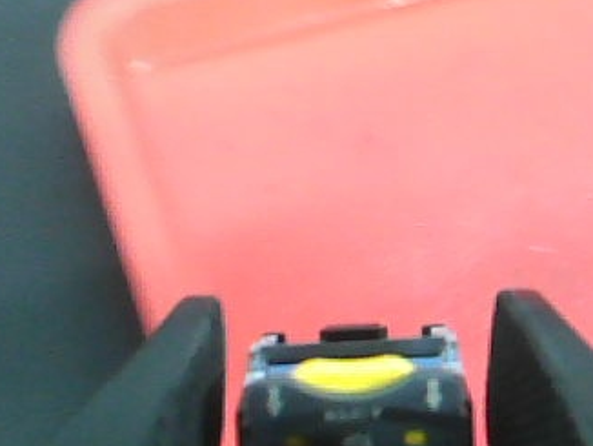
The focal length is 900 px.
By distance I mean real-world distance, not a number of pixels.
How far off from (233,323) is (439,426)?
0.816 feet

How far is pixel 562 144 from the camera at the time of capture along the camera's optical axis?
40.6cm

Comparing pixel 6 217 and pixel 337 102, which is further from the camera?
pixel 337 102

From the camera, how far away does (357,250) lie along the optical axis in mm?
369

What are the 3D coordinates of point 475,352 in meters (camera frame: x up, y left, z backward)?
(-0.050, -0.070, -0.355)

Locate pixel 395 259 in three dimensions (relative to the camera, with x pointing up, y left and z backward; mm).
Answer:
(-15, -41, -370)

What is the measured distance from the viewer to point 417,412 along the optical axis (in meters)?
0.106

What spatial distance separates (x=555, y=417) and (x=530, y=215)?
0.304m

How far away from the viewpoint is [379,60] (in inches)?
16.12

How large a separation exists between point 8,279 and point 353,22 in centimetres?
18.7

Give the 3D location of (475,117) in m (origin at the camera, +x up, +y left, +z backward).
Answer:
(0.048, -0.082, -0.405)

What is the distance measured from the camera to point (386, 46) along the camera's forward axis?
413mm

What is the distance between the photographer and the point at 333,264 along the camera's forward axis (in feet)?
1.198

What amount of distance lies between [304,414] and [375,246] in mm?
267

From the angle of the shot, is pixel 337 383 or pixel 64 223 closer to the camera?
pixel 337 383

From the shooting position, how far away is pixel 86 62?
1.176ft

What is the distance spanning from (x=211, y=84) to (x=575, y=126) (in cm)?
16.9

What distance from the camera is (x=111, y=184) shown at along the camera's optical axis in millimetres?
337

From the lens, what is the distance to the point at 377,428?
0.106 metres

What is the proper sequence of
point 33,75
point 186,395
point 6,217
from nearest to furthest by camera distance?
point 186,395 < point 6,217 < point 33,75

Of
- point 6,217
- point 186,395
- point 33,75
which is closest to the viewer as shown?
point 186,395
